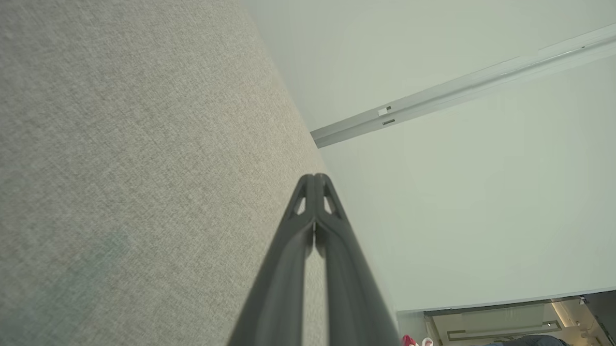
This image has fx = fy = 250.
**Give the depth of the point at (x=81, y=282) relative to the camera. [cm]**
11.3

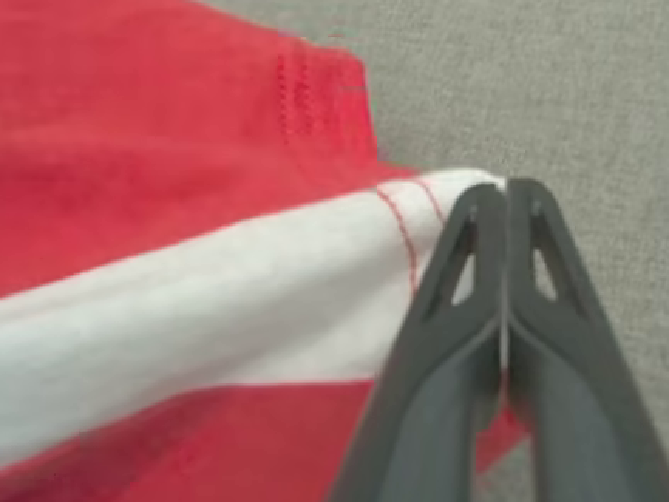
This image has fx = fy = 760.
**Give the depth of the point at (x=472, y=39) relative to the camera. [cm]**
22.3

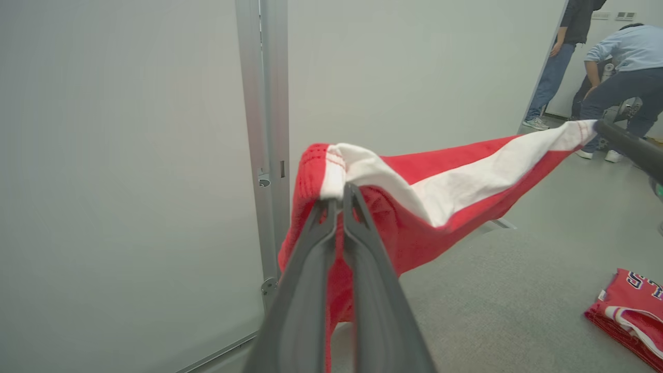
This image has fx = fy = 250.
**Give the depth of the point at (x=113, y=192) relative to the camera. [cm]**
31.9

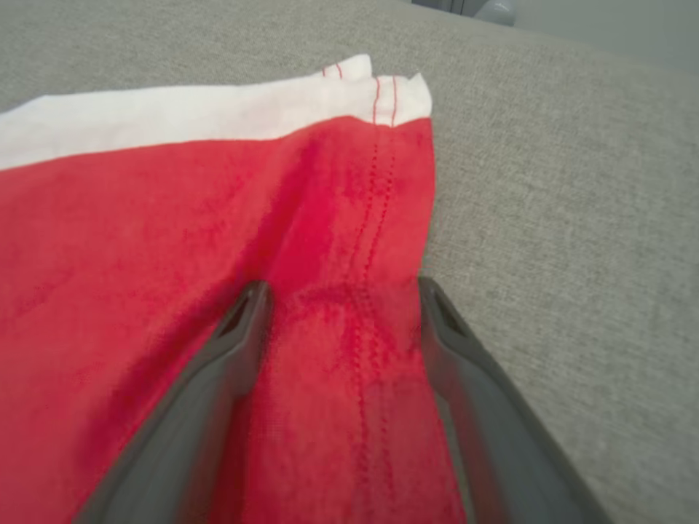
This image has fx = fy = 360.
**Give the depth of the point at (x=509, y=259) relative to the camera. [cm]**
11.7

